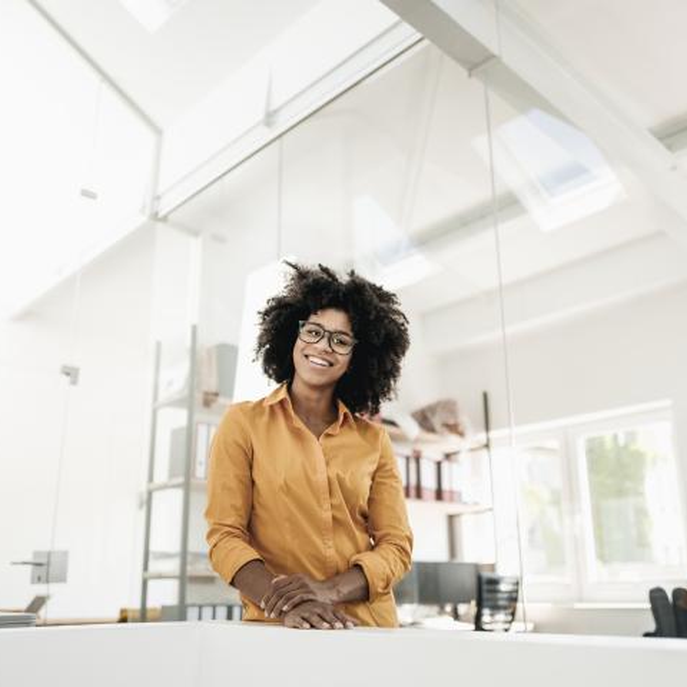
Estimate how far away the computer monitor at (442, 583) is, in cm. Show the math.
Edges: (396, 587), (476, 587)
Real size: about 27.2 cm
Size in the image = 476 - 396 = 80 px
Focal length: about 730 px
Depth = focal length * real size / size in the image = 730 * 27.2 / 80 = 248.2 cm
